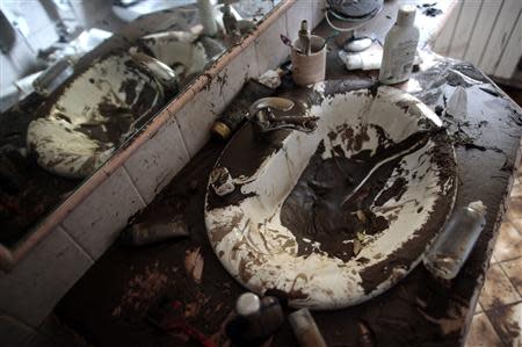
Can you tell if the toothbrush holder cup at x=309, y=62 is more than 130 centimetres away from the camera?
A) No B) Yes
A
How far off is the white wall tile at x=103, y=214 from whoever took this picture?
A) 14.7 centimetres B) 6.7 centimetres C) 32.1 centimetres D) 70.0 centimetres
D
the depth at the white plastic bottle at x=399, y=48?
A) 85.2 centimetres B) 135.6 centimetres C) 215.7 centimetres
A
Figure out the depth difference between the spot at x=231, y=22 and the closer spot at x=55, y=65
A) 16.7 centimetres B) 26.0 centimetres C) 6.9 centimetres D) 10.8 centimetres
A
